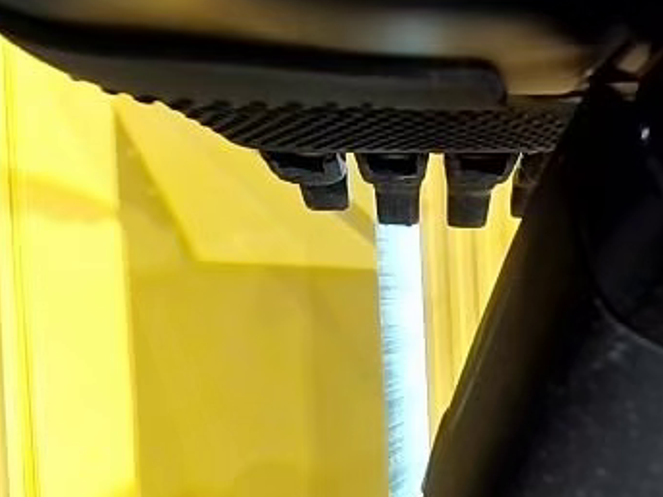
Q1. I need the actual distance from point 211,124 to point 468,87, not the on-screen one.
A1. approx. 40 mm

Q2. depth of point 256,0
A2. approx. 53 mm

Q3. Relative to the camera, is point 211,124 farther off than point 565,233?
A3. yep

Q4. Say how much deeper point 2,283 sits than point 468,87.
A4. approx. 400 mm

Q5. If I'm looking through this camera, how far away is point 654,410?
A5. approx. 56 mm

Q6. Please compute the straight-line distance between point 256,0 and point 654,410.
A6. approx. 55 mm

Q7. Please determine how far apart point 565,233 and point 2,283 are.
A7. approx. 472 mm

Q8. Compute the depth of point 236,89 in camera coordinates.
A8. approx. 66 mm

